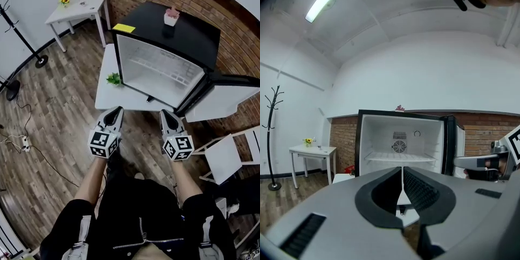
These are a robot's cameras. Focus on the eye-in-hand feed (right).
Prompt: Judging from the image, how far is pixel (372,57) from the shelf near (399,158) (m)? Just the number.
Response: 1.947

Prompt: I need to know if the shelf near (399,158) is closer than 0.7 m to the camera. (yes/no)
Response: Yes

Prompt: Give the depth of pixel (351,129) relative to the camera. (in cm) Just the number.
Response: 151.9

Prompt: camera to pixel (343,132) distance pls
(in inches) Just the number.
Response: 64.6

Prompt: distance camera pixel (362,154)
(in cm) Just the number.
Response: 35.0

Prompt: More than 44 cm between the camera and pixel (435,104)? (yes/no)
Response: Yes

